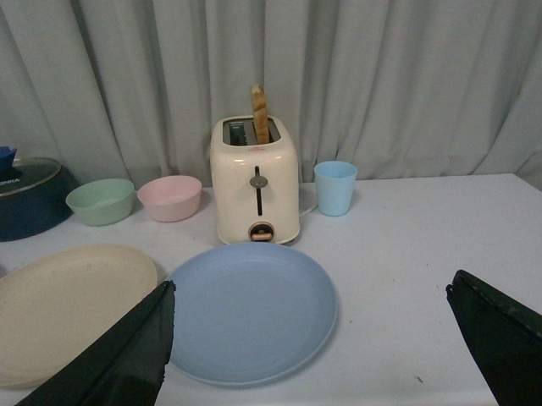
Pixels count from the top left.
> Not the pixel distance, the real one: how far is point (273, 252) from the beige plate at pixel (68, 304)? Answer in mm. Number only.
290
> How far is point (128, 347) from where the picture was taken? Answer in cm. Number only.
7.7
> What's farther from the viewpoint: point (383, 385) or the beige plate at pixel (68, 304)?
beige plate at pixel (68, 304)
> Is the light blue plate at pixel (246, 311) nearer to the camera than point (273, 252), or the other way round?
light blue plate at pixel (246, 311)
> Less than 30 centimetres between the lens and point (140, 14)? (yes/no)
No.
